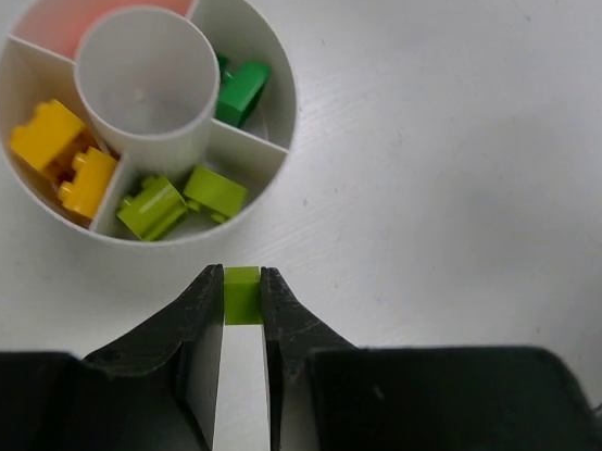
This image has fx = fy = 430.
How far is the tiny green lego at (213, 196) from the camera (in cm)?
23.9
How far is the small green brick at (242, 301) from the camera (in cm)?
14.6
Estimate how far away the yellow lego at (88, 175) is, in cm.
20.5
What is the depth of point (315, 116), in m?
0.323
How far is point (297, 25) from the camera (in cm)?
33.2
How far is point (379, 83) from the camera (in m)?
0.337
